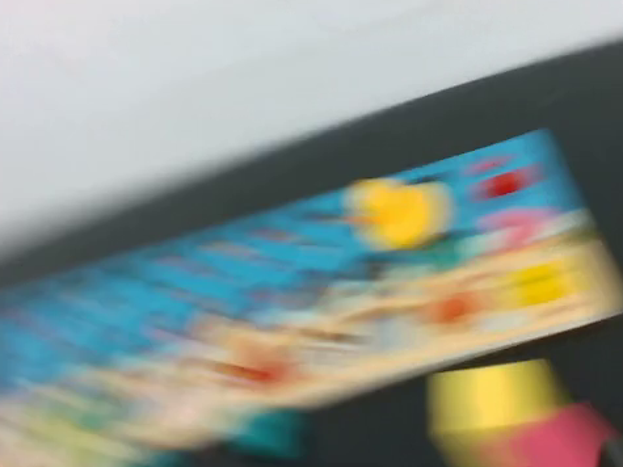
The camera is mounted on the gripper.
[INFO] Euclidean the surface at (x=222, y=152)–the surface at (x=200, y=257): 11 centimeters
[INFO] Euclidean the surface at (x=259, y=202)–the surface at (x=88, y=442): 19 centimeters
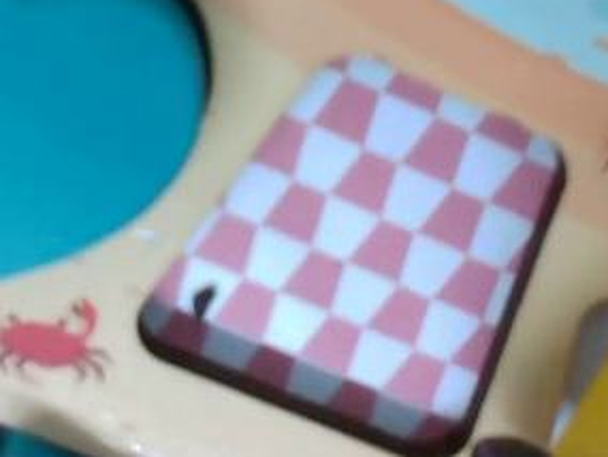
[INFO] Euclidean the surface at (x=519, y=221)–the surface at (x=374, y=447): 3 centimeters
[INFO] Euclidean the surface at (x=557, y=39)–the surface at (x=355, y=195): 2 centimeters
